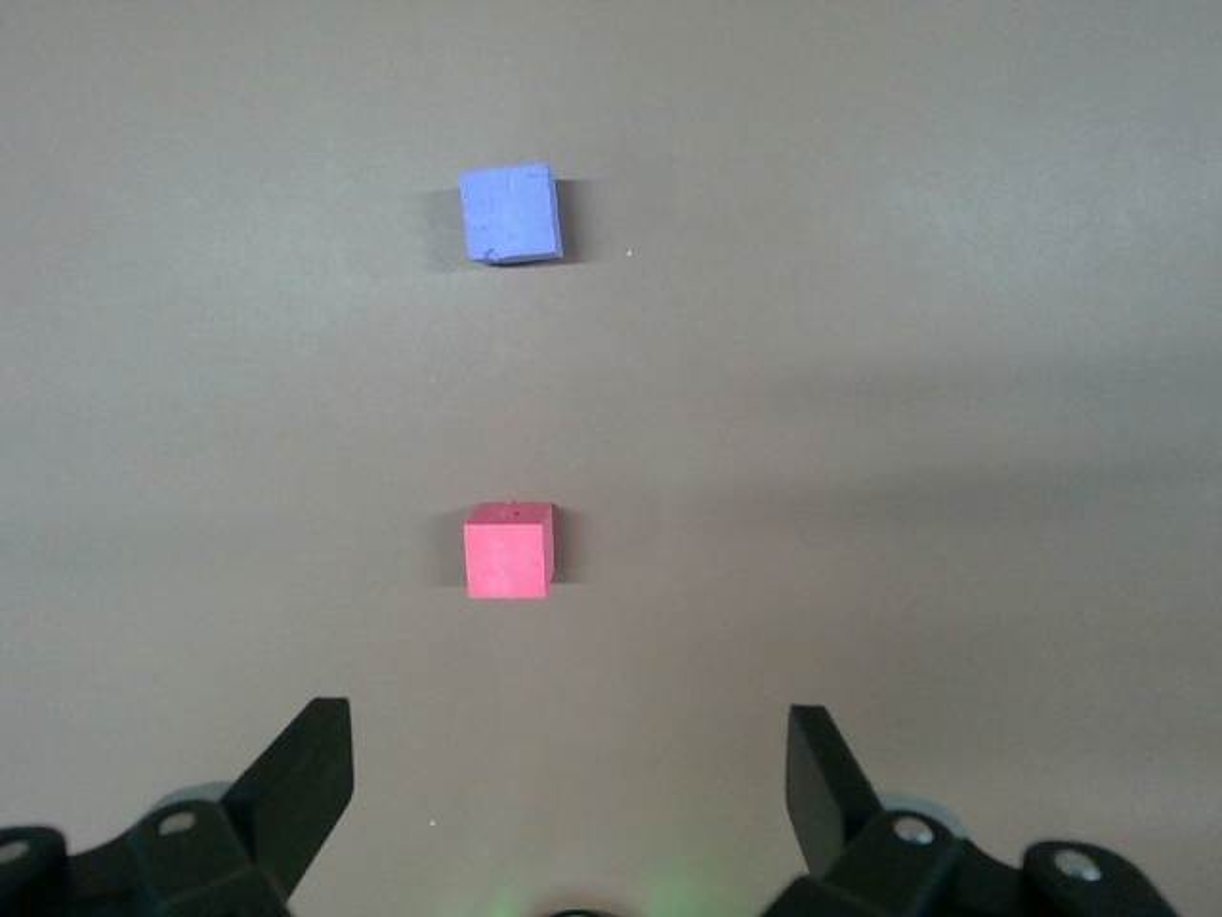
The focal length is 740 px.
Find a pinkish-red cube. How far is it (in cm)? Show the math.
Pixel: (508, 553)
Edge pixels: (508, 503), (508, 598)
Span in the image = 598 - 503 = 95 px
Real span: about 7.6 cm
Distance from the camera = focal length * real span / span in the image = 740 * 7.6 / 95 = 59.2 cm
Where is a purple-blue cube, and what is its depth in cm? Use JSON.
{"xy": [512, 213], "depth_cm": 50.0}
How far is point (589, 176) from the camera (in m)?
0.550
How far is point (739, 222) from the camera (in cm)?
55.4
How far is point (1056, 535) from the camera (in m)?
0.602
